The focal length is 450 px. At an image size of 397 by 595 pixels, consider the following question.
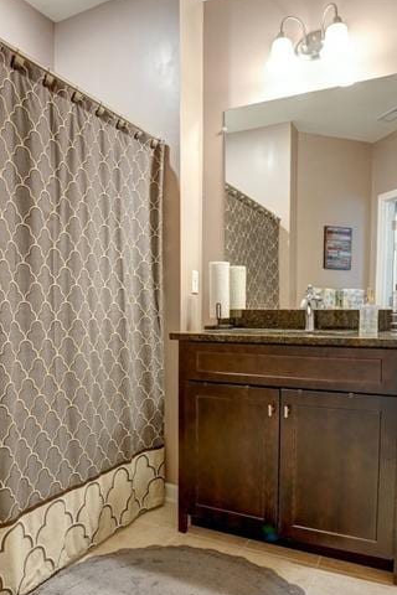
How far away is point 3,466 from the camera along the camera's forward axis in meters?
1.41

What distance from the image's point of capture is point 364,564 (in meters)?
1.71

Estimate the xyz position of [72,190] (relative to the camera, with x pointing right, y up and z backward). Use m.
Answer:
(-0.49, 0.41, -1.75)

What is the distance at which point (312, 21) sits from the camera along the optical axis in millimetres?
2325

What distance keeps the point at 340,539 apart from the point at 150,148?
193 centimetres

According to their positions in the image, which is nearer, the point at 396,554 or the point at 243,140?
the point at 396,554

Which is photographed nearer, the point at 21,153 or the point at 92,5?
the point at 21,153

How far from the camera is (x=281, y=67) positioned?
7.71 ft

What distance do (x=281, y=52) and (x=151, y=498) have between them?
2.33 meters

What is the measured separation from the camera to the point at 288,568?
1.69m

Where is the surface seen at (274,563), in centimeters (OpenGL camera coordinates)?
(31, -108, -173)

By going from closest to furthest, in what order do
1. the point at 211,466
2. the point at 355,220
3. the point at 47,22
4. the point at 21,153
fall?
the point at 21,153 < the point at 211,466 < the point at 355,220 < the point at 47,22

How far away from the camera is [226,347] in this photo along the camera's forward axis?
1855 mm

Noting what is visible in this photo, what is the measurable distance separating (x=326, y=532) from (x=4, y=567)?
1175 mm

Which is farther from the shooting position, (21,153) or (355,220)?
(355,220)

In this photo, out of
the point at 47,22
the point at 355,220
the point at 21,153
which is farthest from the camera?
the point at 47,22

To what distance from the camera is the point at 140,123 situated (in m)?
2.45

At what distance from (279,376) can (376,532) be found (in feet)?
2.18

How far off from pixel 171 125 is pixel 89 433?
5.18 ft

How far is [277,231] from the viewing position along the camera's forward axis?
2.39 metres

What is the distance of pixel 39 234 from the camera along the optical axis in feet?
5.19

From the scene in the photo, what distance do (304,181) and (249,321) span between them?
2.52 ft

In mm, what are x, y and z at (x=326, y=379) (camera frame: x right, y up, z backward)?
(486, -318, -1682)
